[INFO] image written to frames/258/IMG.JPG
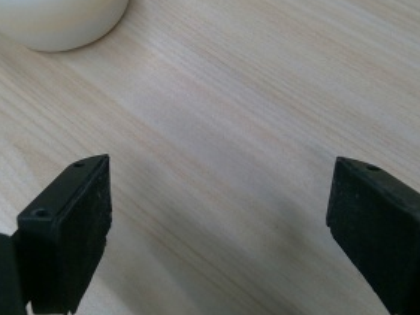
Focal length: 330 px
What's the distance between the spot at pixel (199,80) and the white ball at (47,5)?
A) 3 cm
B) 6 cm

B

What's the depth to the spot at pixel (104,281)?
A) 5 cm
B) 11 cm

B

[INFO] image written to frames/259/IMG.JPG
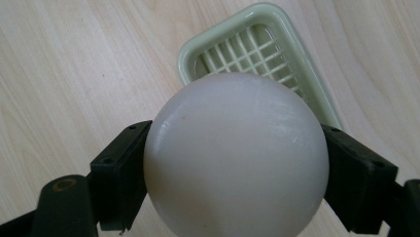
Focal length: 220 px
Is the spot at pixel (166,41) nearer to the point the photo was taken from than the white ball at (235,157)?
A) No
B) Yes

A

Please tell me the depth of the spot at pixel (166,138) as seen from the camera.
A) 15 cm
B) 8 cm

B

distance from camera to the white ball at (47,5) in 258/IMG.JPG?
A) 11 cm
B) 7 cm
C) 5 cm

A

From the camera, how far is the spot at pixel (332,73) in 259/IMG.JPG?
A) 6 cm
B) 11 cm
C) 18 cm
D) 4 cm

C

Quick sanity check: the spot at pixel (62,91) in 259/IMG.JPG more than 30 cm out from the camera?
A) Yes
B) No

B

